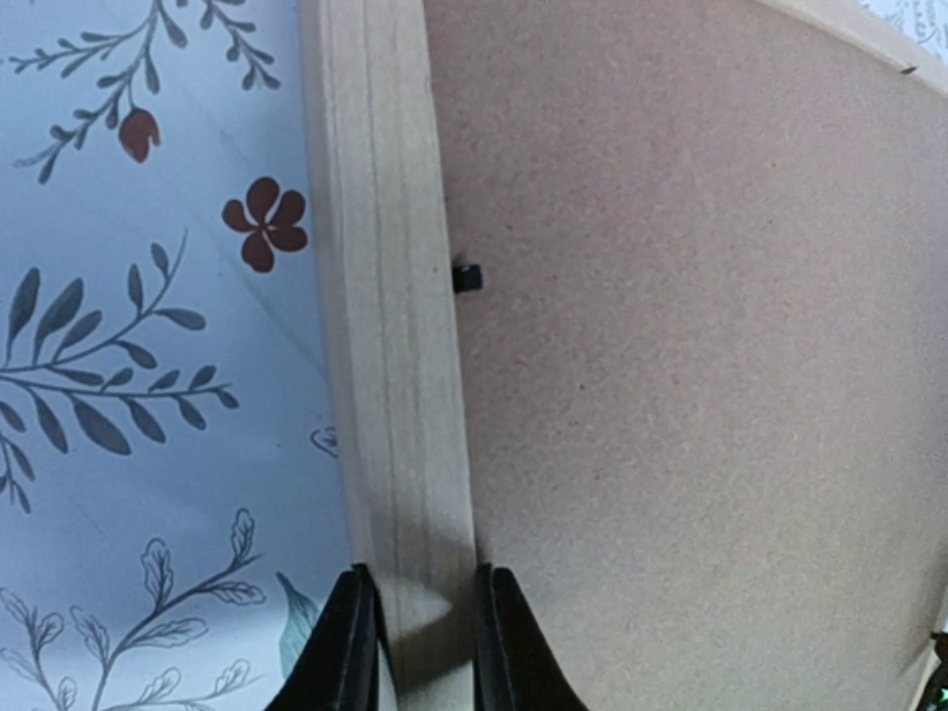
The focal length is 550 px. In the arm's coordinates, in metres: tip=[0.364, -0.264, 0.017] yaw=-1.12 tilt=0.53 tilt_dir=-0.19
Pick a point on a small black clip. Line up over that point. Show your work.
Small black clip: at (473, 273)
Going straight down, the gripper lands at: (399, 558)
Offset right in the image ≈ 0.014 m
Offset up in the image ≈ 0.060 m
Image right, in the arm's axes = (cos(yaw), sin(yaw)) = (cos(-1.12), sin(-1.12)) = (0.436, -0.900)
Image up, in the arm's axes = (-sin(yaw), cos(yaw)) = (0.900, 0.436)
Move = offset right * image right + offset up * image up = 0.014 * (0.436, -0.900) + 0.060 * (0.900, 0.436) = (0.060, 0.014) m
New position = tip + move = (0.364, -0.264) + (0.060, 0.014) = (0.424, -0.250) m
Distance to move = sqrt(0.060^2 + 0.014^2) = 0.062 m
Lined up already (within 0.02 m)? 0.062 >= 0.02, so no
